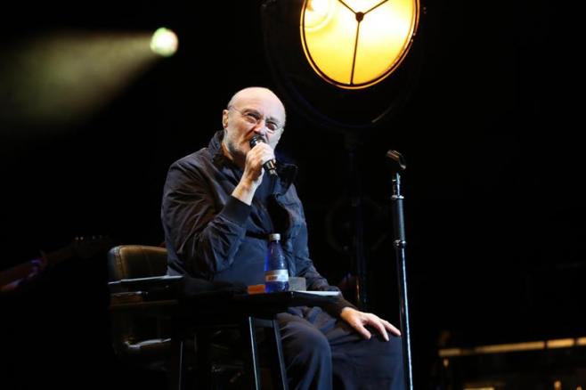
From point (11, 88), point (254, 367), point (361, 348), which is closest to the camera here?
point (254, 367)

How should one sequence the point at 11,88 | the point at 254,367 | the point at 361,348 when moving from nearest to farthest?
the point at 254,367 → the point at 361,348 → the point at 11,88

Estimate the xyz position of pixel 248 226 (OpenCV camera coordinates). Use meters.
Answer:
(-0.15, 0.11, 4.95)

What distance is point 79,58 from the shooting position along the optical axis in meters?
9.41

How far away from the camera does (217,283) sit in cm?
428

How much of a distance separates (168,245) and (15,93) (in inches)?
177

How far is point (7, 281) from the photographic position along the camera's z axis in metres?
9.62

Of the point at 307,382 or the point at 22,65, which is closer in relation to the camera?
the point at 307,382

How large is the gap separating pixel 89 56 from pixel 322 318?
482 centimetres

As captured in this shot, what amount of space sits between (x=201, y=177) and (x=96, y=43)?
4.67 metres

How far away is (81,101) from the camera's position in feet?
31.3

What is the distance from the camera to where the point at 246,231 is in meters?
4.93

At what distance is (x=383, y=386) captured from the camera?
4762 millimetres

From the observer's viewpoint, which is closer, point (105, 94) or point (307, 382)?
point (307, 382)

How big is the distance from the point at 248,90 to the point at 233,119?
0.17 metres

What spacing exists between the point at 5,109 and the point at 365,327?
4.79 m

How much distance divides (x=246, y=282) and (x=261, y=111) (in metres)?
0.80

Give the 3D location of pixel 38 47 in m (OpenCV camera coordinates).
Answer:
(-1.59, -0.92, 9.18)

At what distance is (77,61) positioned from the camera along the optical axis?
30.9ft

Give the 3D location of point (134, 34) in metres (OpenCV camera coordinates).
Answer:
(-1.04, -1.05, 9.63)

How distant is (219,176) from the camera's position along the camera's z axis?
5.04 metres

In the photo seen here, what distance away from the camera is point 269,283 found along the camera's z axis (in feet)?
13.4

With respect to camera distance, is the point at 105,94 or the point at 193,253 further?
the point at 105,94
